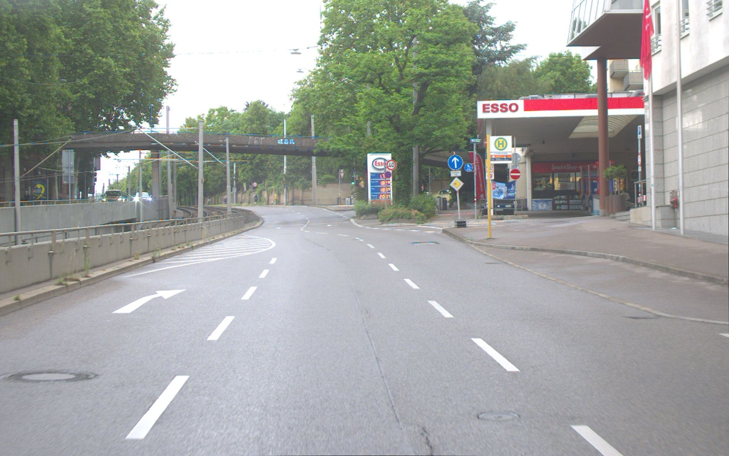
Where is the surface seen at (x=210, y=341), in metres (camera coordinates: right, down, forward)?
(-1.70, 1.31, 14.58)

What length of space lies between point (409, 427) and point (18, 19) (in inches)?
2844

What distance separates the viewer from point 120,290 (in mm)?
22328

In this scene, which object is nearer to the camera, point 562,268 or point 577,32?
point 562,268

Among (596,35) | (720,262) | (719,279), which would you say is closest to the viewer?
(719,279)

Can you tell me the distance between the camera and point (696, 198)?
37305 mm

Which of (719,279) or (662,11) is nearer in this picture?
(719,279)

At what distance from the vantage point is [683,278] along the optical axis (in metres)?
25.5

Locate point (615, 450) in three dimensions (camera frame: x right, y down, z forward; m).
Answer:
(1.60, 1.42, 8.22)

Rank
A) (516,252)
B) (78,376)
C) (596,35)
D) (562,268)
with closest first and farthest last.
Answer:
(78,376)
(562,268)
(516,252)
(596,35)

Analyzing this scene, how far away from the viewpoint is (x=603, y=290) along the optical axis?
2367 centimetres

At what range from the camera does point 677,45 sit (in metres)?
41.3

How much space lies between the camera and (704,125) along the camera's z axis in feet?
132

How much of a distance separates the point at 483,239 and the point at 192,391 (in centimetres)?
3232

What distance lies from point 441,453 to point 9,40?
7314 centimetres

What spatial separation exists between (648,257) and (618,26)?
58.2ft

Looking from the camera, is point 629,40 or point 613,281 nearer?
point 613,281

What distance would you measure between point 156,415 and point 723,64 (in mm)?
30232

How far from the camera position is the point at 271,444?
8.28 metres

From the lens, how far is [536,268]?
3048 centimetres

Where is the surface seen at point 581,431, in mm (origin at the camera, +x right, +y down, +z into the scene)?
(1510, 1426, 8973)

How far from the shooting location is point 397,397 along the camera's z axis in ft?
34.0

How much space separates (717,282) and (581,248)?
11.5 metres
